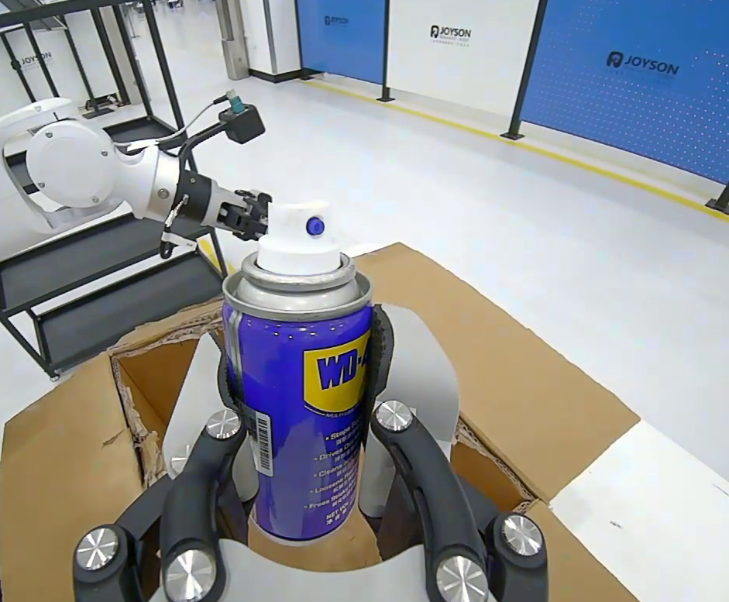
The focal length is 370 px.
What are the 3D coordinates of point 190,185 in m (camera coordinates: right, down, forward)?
(-0.196, -0.125, 0.404)

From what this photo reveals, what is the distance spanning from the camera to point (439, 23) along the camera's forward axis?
3.107 metres

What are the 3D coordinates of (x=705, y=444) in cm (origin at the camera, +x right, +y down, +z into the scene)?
(107.6, 45.1, 114.4)

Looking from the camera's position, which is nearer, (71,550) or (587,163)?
(71,550)

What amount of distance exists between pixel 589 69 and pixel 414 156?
4.115 ft

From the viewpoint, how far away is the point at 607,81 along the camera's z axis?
2467 millimetres

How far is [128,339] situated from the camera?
347 millimetres

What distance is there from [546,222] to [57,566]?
2310 mm

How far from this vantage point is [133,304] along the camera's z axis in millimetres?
1505

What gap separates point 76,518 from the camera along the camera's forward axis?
0.223 meters

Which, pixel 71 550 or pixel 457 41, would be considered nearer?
pixel 71 550

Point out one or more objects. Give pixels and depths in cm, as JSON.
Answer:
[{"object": "blue-and-yellow spray can", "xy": [289, 411], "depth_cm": 9.7}]

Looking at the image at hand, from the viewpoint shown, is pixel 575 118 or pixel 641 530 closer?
pixel 641 530

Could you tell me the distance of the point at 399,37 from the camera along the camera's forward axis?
344.7 centimetres

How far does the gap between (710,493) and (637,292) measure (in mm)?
1533

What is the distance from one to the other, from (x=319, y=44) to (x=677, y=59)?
335.3 centimetres

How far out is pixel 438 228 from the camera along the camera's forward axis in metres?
2.076

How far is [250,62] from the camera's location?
4.426 metres
